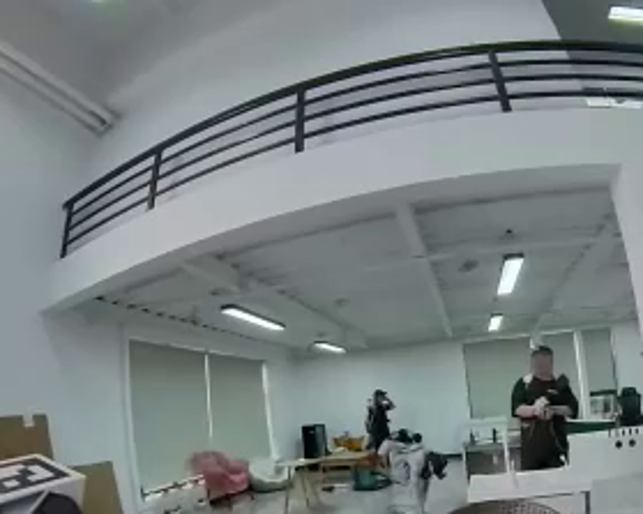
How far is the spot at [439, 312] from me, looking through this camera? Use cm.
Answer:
430.1 centimetres
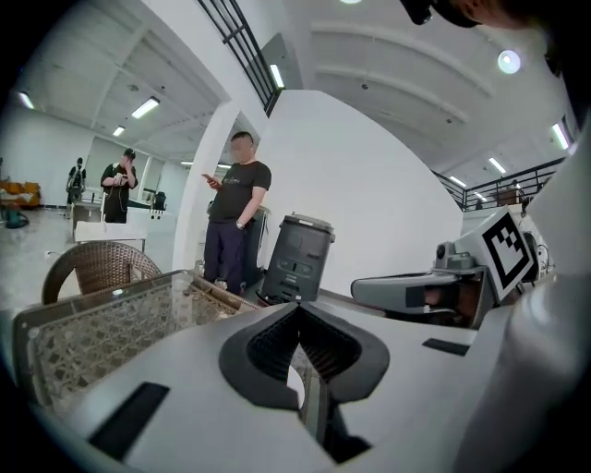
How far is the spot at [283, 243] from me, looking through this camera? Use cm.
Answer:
133.2 centimetres
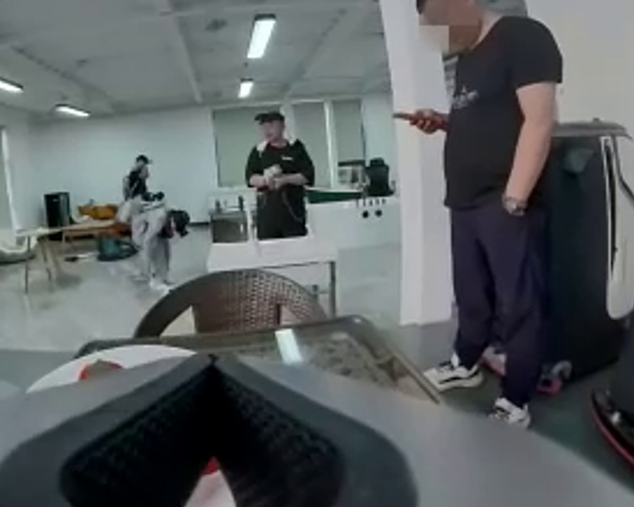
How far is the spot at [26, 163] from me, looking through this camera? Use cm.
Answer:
374.7 centimetres
